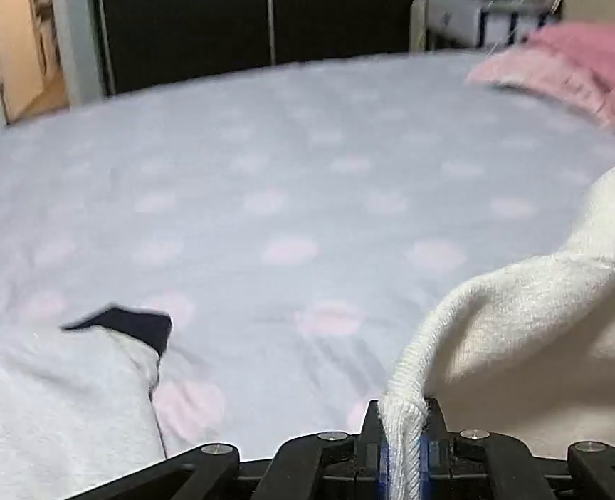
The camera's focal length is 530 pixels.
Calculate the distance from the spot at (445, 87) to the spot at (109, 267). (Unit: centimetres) 89.4 centimetres
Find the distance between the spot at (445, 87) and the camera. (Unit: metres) 1.207 metres
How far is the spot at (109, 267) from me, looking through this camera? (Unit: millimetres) 665 millimetres
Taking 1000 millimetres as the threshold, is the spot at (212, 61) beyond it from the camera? yes
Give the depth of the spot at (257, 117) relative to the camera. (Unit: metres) 1.092 metres
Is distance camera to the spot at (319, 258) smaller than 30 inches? yes
